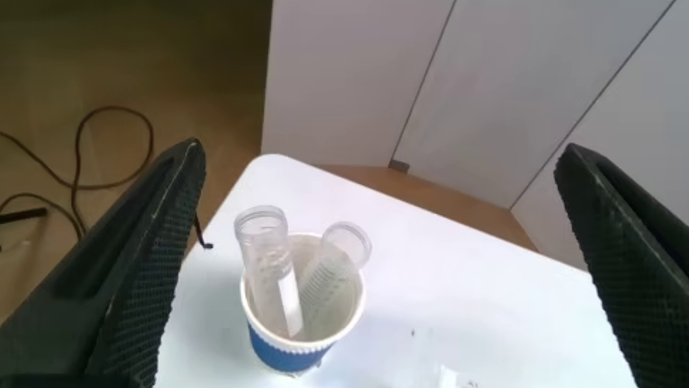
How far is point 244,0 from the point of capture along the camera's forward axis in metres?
1.881

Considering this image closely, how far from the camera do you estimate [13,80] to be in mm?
1424

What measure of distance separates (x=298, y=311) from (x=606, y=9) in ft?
3.199

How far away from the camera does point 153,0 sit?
1.788m

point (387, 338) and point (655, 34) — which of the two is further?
point (655, 34)

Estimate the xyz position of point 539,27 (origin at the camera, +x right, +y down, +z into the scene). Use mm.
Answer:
(429, -365, 999)

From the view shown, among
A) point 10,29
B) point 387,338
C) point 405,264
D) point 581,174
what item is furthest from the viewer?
point 10,29

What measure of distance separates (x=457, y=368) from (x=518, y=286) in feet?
0.333

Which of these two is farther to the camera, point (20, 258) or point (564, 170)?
point (20, 258)

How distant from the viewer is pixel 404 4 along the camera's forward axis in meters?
1.003

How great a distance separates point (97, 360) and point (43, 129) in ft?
5.074

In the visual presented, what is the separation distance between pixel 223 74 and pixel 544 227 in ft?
3.800

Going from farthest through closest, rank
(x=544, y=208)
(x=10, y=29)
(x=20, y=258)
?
(x=10, y=29), (x=544, y=208), (x=20, y=258)

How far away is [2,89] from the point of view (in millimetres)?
1396

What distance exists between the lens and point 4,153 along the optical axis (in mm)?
1263

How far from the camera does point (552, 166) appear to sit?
125.0 centimetres

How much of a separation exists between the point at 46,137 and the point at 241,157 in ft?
1.859

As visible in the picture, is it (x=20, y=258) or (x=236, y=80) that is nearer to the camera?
(x=20, y=258)

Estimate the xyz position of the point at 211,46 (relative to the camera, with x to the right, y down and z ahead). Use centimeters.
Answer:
(-49.5, -55.1, 168.3)

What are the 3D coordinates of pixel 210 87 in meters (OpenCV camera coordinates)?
(-0.459, -0.364, 1.555)

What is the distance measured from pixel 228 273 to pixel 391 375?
0.149 meters

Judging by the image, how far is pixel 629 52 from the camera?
3.239 feet

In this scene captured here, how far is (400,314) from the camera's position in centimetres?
38.3
